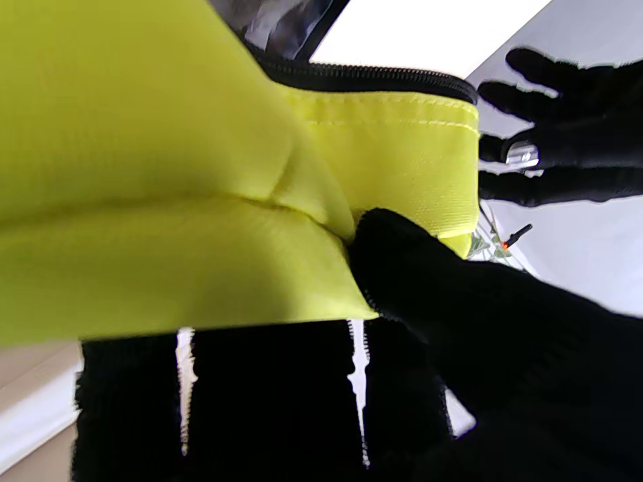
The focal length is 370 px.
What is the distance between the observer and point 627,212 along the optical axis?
82.2 cm

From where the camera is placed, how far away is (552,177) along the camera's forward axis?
0.218 meters

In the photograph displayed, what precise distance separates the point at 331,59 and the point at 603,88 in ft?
0.856

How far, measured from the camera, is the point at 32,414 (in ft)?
1.413

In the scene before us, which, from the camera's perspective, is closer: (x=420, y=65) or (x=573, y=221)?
(x=420, y=65)

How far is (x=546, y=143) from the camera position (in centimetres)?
18.3

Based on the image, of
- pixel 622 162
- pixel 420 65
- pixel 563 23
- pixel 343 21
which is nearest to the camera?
pixel 622 162

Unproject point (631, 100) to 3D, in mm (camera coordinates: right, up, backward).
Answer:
(184, 83, -205)

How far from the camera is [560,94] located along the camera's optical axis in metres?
0.255

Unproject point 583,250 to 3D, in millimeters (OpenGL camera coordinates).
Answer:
(671, -23, -897)

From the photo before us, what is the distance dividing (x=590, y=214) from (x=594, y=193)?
83.1 centimetres

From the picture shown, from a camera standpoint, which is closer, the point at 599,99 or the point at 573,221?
the point at 599,99

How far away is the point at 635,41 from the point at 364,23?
2.460 ft

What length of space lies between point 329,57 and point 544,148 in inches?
10.85

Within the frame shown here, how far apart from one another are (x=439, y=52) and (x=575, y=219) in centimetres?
60.4

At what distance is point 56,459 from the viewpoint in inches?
16.91

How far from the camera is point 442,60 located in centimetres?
62.1

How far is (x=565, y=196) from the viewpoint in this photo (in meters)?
0.218

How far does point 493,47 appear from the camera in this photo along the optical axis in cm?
72.4

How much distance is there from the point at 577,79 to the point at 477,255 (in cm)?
73.3

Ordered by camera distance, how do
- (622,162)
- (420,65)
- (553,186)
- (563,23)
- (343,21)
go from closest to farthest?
(622,162) < (553,186) < (343,21) < (420,65) < (563,23)

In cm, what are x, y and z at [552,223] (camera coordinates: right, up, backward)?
(60.6, 4.6, -92.4)
